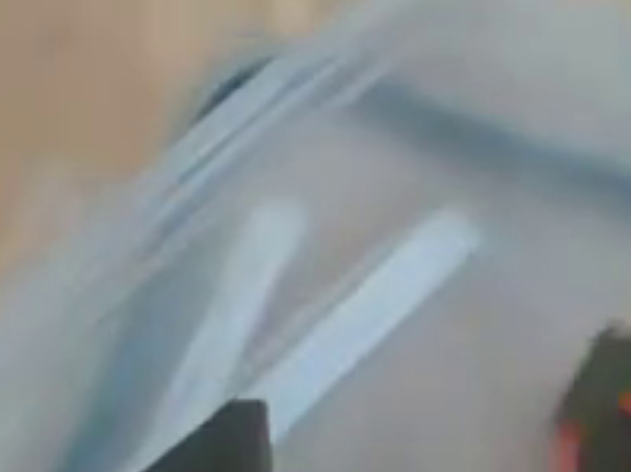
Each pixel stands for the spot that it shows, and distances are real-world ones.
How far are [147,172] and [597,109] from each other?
111 millimetres

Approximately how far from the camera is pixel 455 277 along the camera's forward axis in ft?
0.784

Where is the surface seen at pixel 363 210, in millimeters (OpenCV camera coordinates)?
(11, -6, 244)

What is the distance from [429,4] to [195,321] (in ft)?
0.324

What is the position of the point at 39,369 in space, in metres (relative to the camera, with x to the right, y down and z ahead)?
(-0.065, 0.031, 0.240)

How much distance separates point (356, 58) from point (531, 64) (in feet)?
0.141

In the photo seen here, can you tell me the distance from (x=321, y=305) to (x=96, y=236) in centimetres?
5.7

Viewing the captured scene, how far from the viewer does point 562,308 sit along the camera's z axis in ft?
0.776

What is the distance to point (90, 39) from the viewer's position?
0.859 ft

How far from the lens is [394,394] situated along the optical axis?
9.20 inches

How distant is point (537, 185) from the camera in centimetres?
24.4

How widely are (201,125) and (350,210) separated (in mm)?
43

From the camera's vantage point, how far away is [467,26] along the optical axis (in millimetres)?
259

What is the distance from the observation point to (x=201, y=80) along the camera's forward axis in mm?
258

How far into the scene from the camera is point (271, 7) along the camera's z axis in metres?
0.262

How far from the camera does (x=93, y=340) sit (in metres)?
0.240

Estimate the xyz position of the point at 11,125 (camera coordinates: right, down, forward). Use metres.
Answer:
(-0.076, -0.027, 0.257)

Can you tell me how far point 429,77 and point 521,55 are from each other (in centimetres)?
2.4
